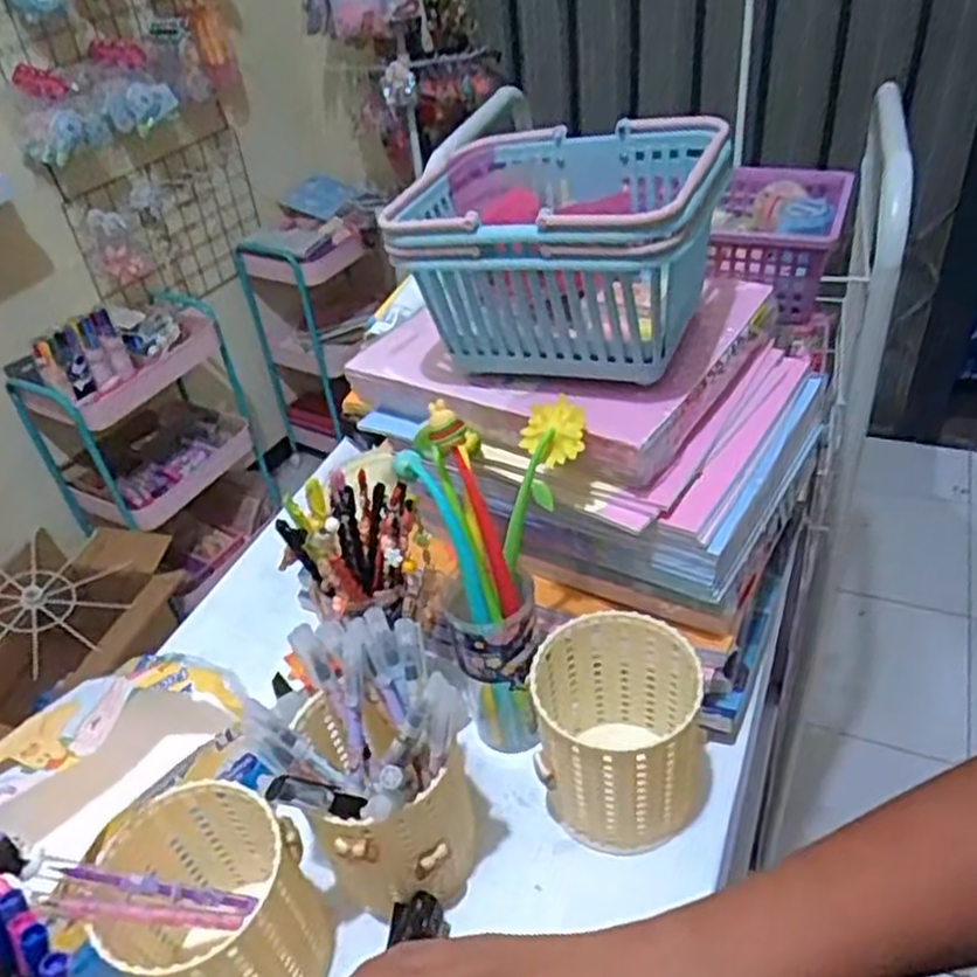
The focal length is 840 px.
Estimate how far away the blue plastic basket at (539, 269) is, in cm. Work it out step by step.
Endpoints: (382, 236), (710, 236)
Actual span ≈ 18.0 cm
Span in the image = 710 − 382 = 328 px
Depth = focal length × actual span ÷ span in the image = 840 × 18.0 ÷ 328 = 46.1 cm
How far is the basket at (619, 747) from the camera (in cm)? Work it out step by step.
Endpoints: (614, 609), (614, 854)
Actual span ≈ 13.5 cm
Span in the image = 854 − 609 = 245 px
Depth = focal length × actual span ÷ span in the image = 840 × 13.5 ÷ 245 = 46.3 cm
